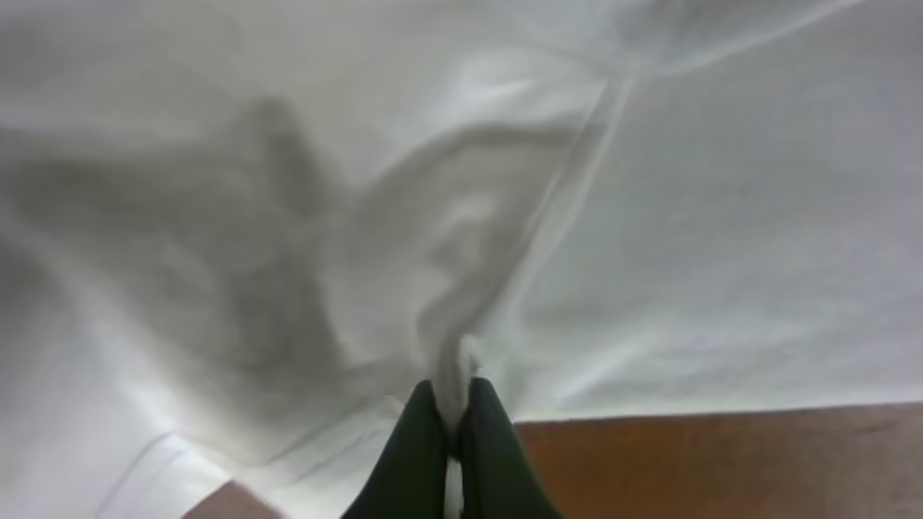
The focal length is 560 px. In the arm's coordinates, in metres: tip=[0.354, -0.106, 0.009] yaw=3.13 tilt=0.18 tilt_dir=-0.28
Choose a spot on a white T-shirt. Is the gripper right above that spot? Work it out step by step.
White T-shirt: at (684, 244)
Going straight down, the gripper lands at: (466, 366)
Error right in the image ≈ 0.037 m
Error up in the image ≈ 0.026 m
Image right, in the arm's axes = (cos(yaw), sin(yaw)) = (cos(3.13), sin(3.13)) = (-1.000, 0.012)
Image up, in the arm's axes = (-sin(yaw), cos(yaw)) = (-0.012, -1.000)
Move = error right × image right + error up × image up = 0.037 × (-1.000, 0.012) + 0.026 × (-0.012, -1.000) = (-0.037, -0.026) m
Target = tip + move = (0.354, -0.106) + (-0.037, -0.026) = (0.317, -0.132) m
Length of the move = √((-0.037)² + (-0.026)²) = 0.045 m
Lined up (within 0.02 m)? 0.045 ≥ 0.02, so no
